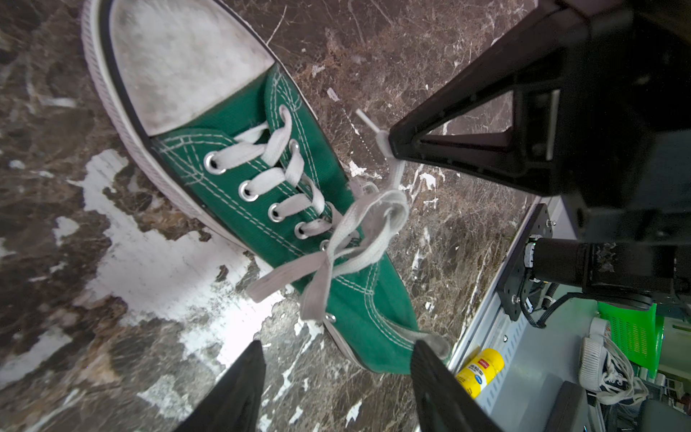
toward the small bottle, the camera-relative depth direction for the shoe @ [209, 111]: farther
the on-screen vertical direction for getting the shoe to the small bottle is down
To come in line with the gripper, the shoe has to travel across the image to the right.
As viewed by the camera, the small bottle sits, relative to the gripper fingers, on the right.
